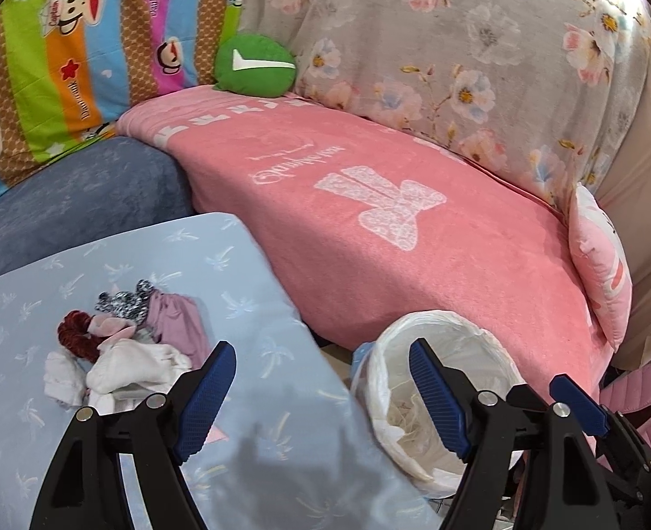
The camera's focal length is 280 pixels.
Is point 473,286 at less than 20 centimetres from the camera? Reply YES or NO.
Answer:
NO
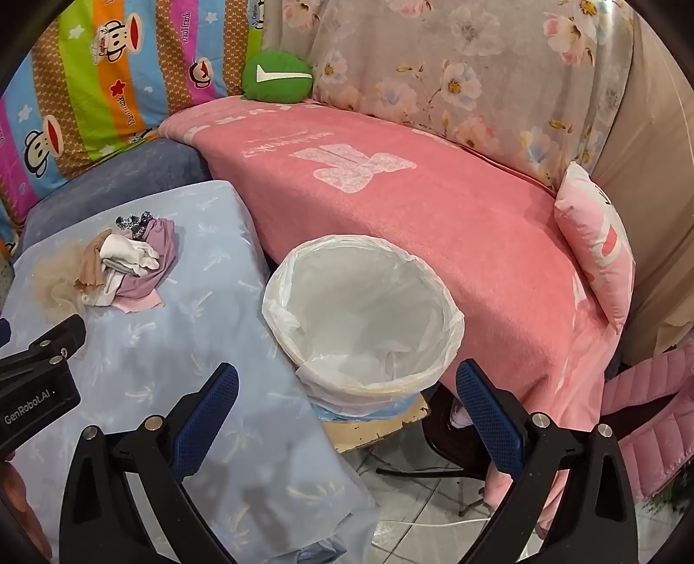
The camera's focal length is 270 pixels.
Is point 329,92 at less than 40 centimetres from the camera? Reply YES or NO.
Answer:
NO
